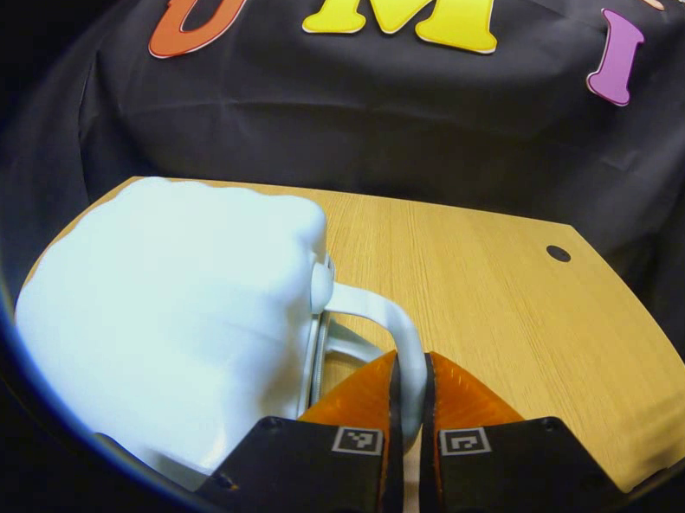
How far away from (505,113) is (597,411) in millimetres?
553

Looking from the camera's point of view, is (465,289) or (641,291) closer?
(465,289)

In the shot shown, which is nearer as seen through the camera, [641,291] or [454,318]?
[454,318]

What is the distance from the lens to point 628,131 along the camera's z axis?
11.76 inches

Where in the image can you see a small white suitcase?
[178, 314]

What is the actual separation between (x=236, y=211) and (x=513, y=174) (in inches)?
20.59

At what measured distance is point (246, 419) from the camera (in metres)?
0.093

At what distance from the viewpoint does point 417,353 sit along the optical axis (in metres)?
0.127

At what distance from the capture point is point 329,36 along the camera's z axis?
0.339m

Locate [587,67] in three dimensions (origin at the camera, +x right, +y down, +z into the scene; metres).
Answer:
(0.438, -0.427, 0.246)

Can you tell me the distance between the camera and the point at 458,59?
330 mm

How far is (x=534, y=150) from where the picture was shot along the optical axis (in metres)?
0.407

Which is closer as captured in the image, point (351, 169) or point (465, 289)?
point (465, 289)

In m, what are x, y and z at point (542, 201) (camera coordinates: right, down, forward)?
(0.432, -0.138, 0.479)

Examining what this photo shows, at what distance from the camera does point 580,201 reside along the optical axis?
1.483ft

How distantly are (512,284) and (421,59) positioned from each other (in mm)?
445

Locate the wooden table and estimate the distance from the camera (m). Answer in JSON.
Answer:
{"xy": [524, 331], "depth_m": 0.254}

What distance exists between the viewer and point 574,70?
26.4 cm

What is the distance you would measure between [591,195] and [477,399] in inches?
25.96
